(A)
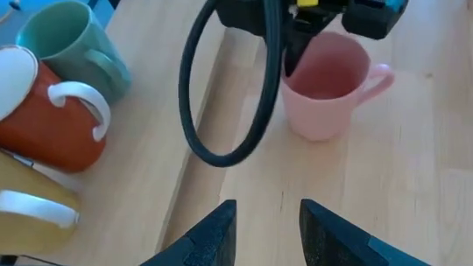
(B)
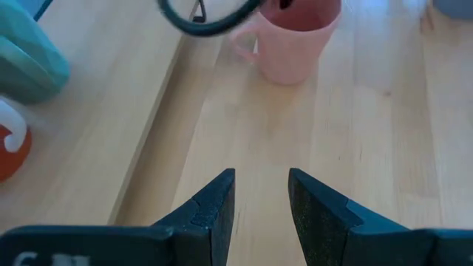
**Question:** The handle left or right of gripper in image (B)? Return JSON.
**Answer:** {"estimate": "left"}

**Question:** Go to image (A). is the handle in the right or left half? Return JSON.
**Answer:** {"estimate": "left"}

